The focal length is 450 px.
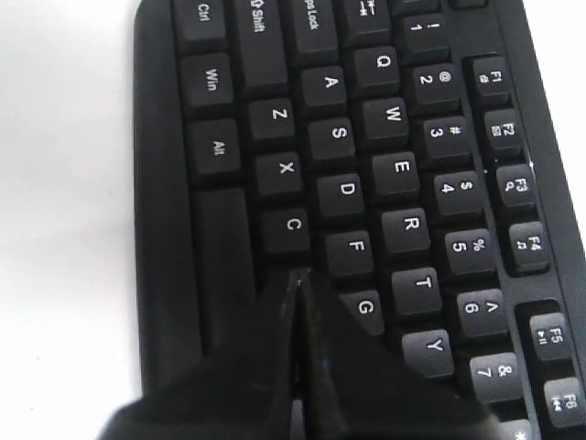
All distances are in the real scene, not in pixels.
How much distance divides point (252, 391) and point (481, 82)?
0.131m

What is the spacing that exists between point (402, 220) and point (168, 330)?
0.268ft

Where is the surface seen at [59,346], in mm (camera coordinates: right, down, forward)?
(-79, 49, 154)

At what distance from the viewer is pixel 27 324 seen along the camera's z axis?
0.510 ft

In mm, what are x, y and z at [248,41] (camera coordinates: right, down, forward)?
(-15, -55, 155)

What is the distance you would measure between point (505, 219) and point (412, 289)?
3.8cm

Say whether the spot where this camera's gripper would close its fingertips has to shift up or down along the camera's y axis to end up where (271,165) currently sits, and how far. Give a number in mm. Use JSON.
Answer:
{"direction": "up", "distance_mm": 46}

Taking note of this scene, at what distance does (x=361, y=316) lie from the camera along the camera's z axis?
139 millimetres

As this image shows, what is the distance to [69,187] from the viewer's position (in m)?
0.164

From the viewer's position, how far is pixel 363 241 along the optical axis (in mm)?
143

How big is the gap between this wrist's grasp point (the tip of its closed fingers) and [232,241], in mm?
37

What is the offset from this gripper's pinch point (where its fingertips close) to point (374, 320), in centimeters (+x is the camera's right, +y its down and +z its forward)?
(2.4, 0.2, 1.8)

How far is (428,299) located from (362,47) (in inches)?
3.43

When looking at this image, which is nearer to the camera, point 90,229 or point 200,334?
point 200,334

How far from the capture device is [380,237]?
14.3cm

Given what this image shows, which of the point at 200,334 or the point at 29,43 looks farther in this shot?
the point at 29,43

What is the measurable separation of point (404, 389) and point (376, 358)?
11mm

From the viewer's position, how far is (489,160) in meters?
0.150

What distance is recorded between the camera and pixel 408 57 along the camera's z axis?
0.509 ft

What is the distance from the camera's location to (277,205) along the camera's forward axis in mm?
146

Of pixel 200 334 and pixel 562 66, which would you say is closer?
pixel 200 334

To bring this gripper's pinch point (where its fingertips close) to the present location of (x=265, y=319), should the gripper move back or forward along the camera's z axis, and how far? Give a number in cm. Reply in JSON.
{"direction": "back", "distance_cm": 3.0}

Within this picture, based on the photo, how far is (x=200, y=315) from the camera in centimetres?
14.2

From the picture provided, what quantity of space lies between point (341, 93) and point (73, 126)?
0.099m

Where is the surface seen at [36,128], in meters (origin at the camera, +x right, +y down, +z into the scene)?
(-0.094, -0.027, 0.168)
